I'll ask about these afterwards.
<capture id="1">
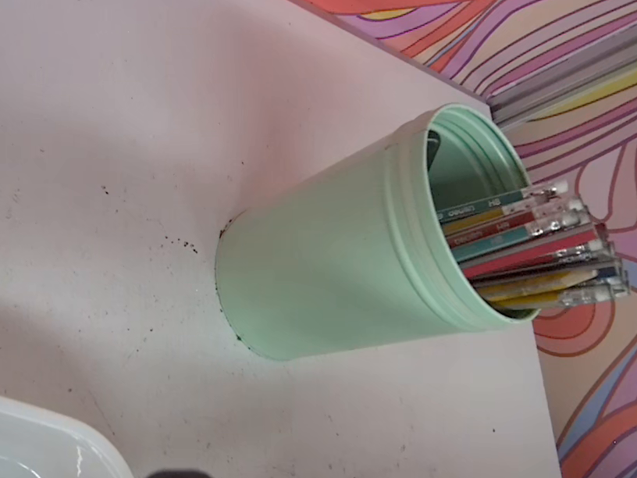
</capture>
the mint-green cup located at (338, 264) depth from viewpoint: 28 cm
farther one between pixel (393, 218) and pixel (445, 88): pixel (445, 88)
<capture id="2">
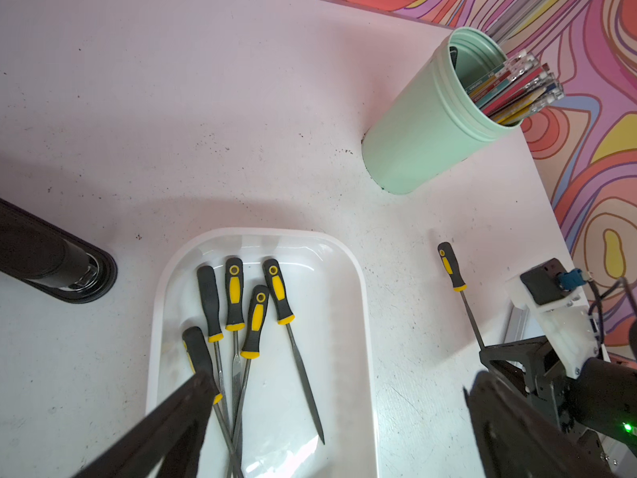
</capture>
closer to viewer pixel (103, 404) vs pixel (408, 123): pixel (103, 404)
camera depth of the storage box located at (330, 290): 29 cm
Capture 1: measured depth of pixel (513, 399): 59 cm
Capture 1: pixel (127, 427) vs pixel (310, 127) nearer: pixel (127, 427)
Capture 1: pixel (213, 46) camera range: 40 cm
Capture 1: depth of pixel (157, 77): 36 cm
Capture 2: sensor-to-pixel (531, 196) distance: 49 cm
